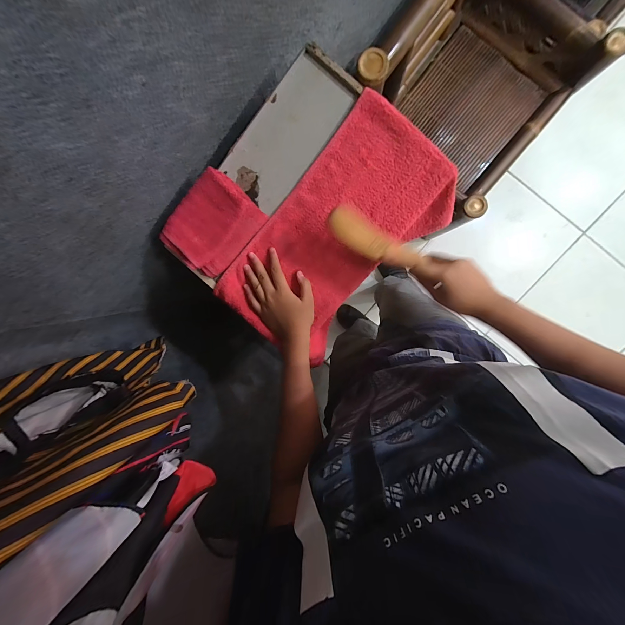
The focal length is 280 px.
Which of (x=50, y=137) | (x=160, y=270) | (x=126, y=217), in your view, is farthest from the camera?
(x=160, y=270)

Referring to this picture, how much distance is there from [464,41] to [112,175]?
1.11m

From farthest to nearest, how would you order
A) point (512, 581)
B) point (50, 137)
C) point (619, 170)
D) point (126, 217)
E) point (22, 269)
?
1. point (619, 170)
2. point (126, 217)
3. point (22, 269)
4. point (50, 137)
5. point (512, 581)

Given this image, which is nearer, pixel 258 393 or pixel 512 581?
pixel 512 581

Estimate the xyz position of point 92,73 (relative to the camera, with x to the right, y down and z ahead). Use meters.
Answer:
(-0.216, -0.235, 0.271)

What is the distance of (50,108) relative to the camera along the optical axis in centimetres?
26.1

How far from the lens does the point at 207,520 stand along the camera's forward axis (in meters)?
0.39

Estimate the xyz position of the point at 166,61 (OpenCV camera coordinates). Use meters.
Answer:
(-0.169, -0.290, 0.319)

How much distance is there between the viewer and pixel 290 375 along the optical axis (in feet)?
1.44

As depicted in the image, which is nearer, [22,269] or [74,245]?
[22,269]

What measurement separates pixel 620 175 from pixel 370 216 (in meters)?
1.42

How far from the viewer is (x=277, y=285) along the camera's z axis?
0.45m

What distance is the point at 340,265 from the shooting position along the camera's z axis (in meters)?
0.46

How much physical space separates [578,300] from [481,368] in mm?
1506

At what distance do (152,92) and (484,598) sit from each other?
524 millimetres

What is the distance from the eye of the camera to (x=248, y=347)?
903mm

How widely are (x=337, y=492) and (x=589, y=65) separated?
1252mm

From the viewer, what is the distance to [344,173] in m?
0.44

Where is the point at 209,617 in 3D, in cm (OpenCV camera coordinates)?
(-11.0, 32.4, 29.3)

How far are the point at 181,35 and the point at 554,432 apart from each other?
51.5cm

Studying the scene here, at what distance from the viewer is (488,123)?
3.031ft

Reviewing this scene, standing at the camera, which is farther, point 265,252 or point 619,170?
point 619,170

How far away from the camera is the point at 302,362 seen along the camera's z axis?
0.45 meters
